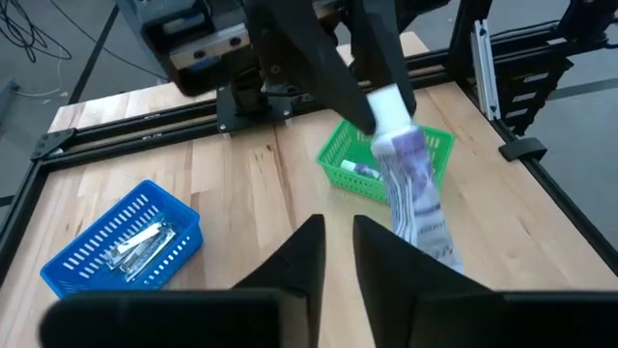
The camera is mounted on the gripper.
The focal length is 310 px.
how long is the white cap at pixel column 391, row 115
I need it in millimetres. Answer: 19 millimetres.
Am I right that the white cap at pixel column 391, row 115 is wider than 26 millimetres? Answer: No.
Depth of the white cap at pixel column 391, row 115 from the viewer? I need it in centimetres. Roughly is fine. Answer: 13 centimetres.
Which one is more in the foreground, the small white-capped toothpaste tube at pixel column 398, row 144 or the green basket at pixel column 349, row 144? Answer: The small white-capped toothpaste tube.
